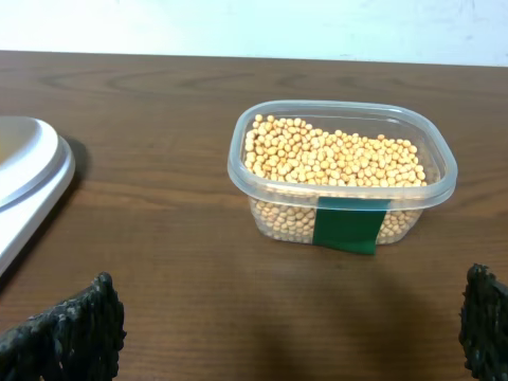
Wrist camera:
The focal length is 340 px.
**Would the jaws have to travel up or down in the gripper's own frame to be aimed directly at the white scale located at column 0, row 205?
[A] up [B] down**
B

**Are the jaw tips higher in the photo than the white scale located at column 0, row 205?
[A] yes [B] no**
B

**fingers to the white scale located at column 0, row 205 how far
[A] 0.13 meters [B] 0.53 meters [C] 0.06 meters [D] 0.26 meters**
D

